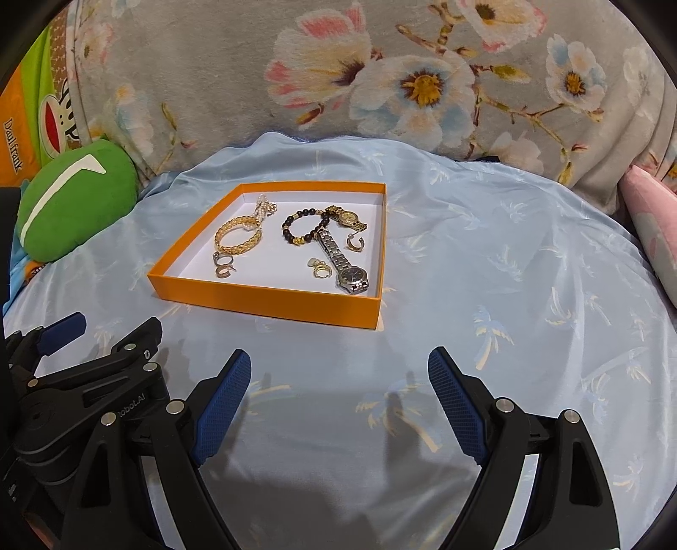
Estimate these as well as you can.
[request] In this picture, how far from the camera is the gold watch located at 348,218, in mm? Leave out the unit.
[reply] 292
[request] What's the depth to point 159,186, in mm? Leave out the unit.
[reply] 459
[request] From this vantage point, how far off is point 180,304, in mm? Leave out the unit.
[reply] 205
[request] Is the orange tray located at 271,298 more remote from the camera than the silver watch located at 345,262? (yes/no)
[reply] no
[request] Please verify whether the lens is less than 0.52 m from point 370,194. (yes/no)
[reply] yes
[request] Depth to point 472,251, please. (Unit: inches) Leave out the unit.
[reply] 9.7
